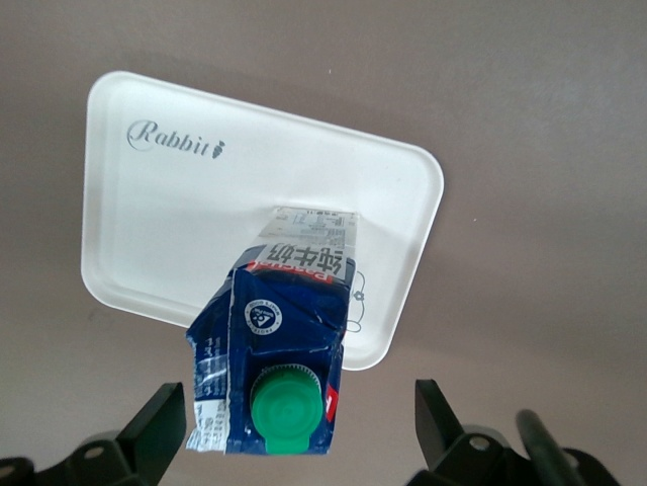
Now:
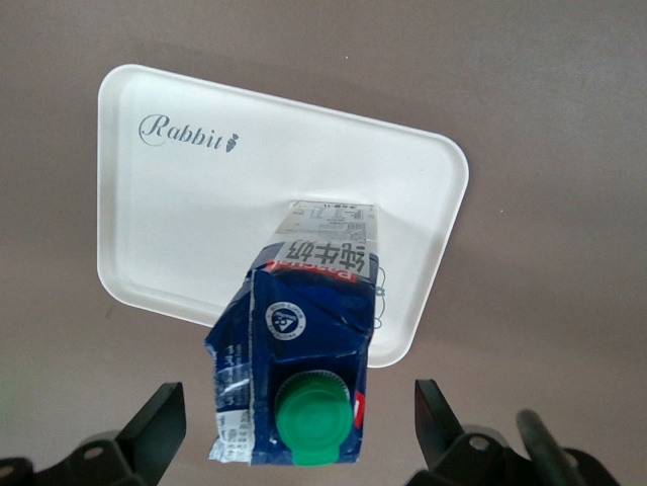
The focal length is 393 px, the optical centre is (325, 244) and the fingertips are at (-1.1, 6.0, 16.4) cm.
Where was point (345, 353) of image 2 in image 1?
[318, 348]
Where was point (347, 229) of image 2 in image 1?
[327, 235]
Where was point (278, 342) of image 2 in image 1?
[255, 336]
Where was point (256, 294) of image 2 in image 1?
[236, 291]
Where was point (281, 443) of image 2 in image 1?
[255, 433]
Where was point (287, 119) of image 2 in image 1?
[272, 128]
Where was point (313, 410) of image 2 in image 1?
[286, 401]
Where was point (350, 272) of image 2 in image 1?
[326, 274]
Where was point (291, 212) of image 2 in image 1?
[275, 217]
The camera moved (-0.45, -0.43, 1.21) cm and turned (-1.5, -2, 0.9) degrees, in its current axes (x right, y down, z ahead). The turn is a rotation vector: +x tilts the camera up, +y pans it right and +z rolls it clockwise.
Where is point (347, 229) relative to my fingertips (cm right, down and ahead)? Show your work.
Same point in image 1: (327, 235)
Lens distortion: small
With the camera's turn undone = (327, 235) rotated by (1.5, 2, -0.9) degrees = (341, 225)
Disparity in x = 341 - 347 = -6 px, too small to triangulate
Depth by eye ≈ 26.6 cm
Right of the camera = (x - centre x) × depth / focal length = (347 - 325) × 26.6 / 393 = 1.5 cm
Down from the camera = (y - centre y) × depth / focal length = (229 - 244) × 26.6 / 393 = -1.0 cm
From the fingertips = (right, down, depth) - fingertips = (1.5, -1.0, 26.6) - (-1.1, 6.0, 16.4) = (2.6, -7.0, 10.2) cm
Is that point where the fingertips would close? no
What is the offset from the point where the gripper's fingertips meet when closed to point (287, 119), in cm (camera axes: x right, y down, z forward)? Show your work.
Same point in image 1: (272, 128)
Lens distortion: small
With the camera's turn undone = (272, 128) rotated by (1.5, 2, -0.9) degrees = (284, 118)
Disparity in x = 284 - 287 = -3 px, too small to triangulate
Depth by eye ≈ 31.8 cm
Right of the camera = (x - centre x) × depth / focal length = (287 - 325) × 31.8 / 393 = -3.1 cm
Down from the camera = (y - centre y) × depth / focal length = (119 - 244) × 31.8 / 393 = -10.1 cm
From the fingertips = (right, down, depth) - fingertips = (-3.1, -10.1, 31.8) - (-1.1, 6.0, 16.4) = (-2.0, -16.1, 15.4) cm
Is that point where the fingertips would close? no
